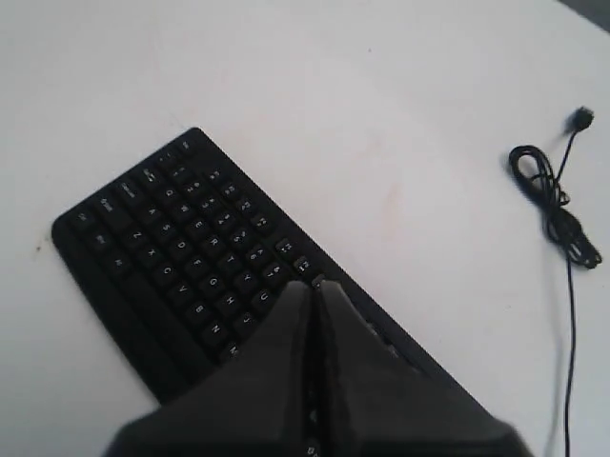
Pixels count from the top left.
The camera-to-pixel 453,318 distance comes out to 34.5 centimetres.
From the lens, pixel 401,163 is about 40.9 centimetres away.
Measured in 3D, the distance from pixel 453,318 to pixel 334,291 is 26.3 centimetres.
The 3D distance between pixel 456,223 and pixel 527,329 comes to 9.4 centimetres.
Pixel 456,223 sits 38.3 centimetres from the camera.
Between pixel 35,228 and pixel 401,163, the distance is 30.2 centimetres.
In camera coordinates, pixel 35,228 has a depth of 37.0 centimetres.
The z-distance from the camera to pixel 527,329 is 34.2 centimetres.
